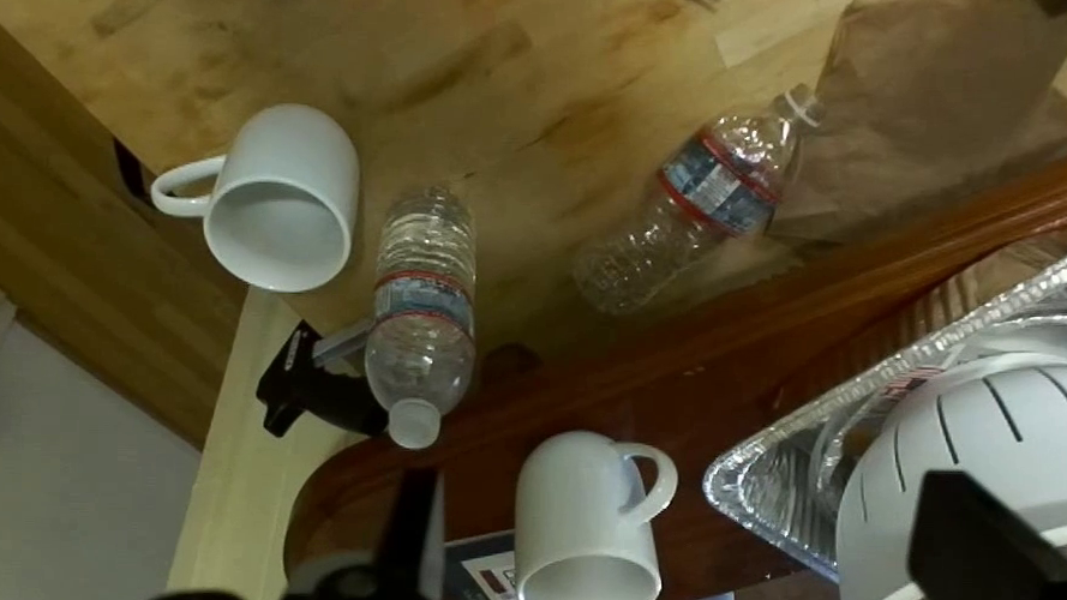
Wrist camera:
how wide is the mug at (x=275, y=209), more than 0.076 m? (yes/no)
yes
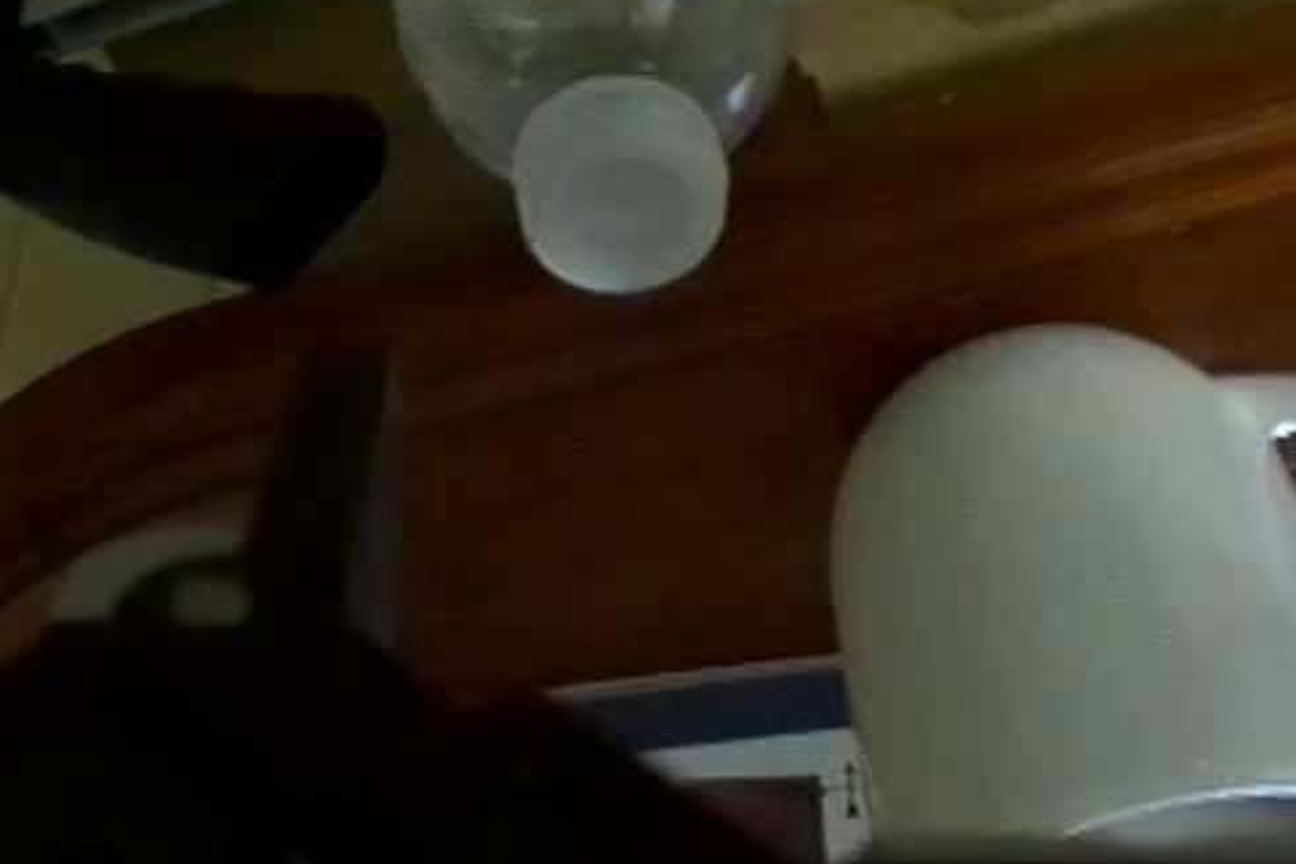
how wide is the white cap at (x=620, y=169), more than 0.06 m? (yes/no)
no
